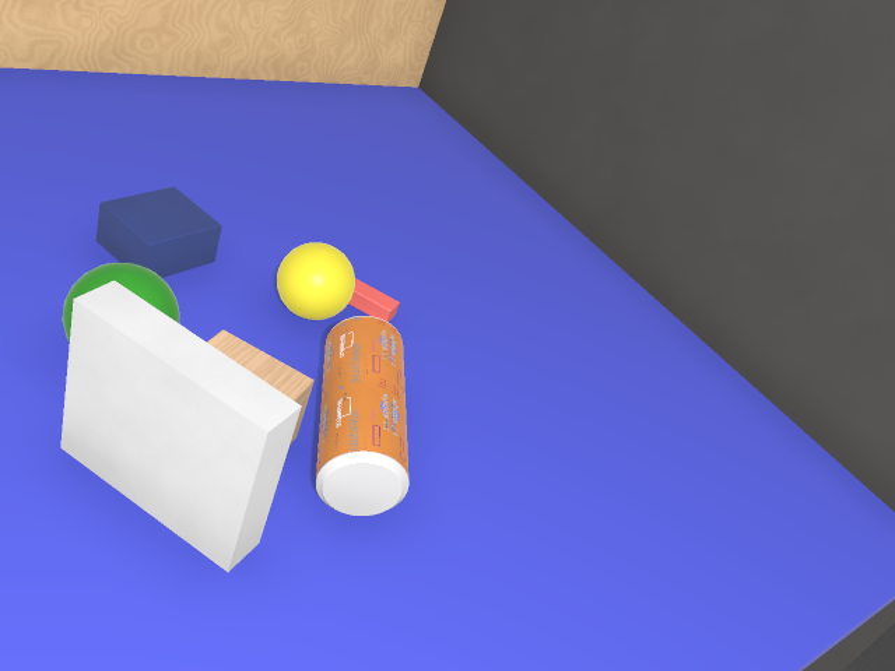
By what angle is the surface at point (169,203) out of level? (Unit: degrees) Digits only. 0
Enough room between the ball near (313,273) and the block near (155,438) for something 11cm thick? yes
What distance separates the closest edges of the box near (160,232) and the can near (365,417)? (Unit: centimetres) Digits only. 13
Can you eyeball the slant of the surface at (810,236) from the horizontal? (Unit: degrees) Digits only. 90
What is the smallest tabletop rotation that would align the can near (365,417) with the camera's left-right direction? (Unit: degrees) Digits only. 86
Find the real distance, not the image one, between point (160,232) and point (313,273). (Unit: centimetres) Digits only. 11
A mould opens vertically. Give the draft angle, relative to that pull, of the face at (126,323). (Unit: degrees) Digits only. 89
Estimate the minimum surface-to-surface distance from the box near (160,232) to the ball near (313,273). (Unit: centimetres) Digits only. 5
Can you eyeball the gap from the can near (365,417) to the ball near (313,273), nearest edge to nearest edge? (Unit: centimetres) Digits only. 3
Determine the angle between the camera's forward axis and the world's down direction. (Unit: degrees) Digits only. 55
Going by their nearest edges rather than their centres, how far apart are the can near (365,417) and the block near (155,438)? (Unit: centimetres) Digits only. 4
